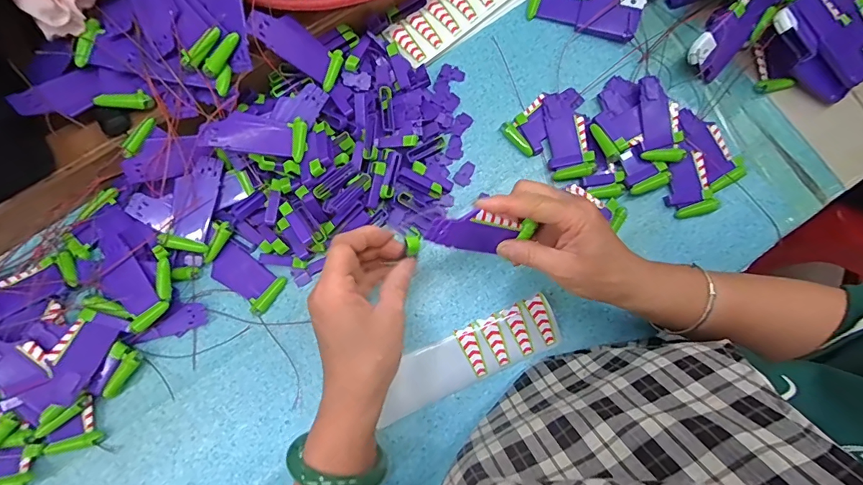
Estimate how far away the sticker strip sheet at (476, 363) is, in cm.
41.1
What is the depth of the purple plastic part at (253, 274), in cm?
42.0
